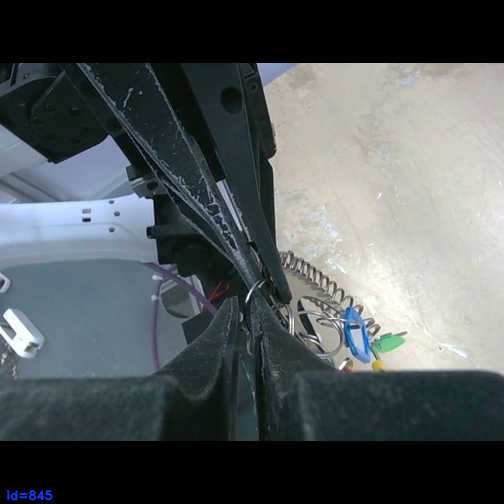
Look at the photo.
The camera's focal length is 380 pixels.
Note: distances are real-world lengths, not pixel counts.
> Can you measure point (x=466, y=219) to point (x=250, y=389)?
30.5 cm
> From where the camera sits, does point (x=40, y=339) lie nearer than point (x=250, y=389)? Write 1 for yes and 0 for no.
0
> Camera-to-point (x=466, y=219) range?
40.7 cm
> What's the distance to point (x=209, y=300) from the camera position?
49.3 cm
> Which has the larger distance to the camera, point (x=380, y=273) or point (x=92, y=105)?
point (x=380, y=273)
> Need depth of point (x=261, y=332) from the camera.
10.1 cm
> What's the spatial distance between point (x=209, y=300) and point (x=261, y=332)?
39.9 cm
